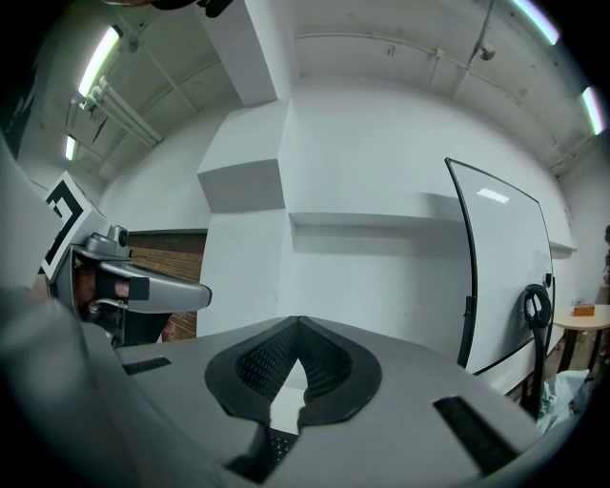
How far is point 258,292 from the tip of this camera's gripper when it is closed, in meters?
0.473

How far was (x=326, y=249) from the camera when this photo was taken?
2.329 ft

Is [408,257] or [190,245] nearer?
[408,257]

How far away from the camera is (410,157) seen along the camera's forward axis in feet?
1.969

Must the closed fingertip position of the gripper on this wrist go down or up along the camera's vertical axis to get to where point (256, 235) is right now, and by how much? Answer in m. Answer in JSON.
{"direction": "up", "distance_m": 0.085}

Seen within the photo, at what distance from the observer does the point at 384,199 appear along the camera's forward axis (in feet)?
1.855

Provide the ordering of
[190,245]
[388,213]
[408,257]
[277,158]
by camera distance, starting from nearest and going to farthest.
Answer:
[277,158]
[388,213]
[408,257]
[190,245]

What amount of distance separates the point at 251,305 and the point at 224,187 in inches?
20.19

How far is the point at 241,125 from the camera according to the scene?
58.1 cm

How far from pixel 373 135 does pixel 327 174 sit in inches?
16.30

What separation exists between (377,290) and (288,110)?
3.252ft

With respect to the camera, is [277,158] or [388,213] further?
[388,213]

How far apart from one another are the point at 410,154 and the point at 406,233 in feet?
1.442

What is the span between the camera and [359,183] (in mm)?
601

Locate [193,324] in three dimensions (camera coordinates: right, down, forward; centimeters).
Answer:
(-73.5, 53.7, 73.8)

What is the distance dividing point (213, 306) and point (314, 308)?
1.506 ft

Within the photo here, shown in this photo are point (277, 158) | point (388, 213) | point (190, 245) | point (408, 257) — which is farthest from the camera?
point (190, 245)

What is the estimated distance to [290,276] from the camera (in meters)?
0.653

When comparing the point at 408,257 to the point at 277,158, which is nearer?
the point at 277,158

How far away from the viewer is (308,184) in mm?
634

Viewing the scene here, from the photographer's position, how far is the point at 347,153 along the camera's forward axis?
65.2 centimetres

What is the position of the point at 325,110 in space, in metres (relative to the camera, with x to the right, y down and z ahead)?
(0.148, -0.924, 0.778)

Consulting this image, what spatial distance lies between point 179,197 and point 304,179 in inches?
35.16

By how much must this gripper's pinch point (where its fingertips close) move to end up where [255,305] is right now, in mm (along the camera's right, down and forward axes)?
(-179, 187, 409)

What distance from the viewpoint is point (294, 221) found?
2.331 feet

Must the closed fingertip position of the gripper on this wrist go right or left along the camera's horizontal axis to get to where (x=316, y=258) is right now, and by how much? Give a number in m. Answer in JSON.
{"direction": "right", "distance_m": 0.070}

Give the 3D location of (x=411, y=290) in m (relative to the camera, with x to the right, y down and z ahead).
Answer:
(0.526, 0.229, 0.592)
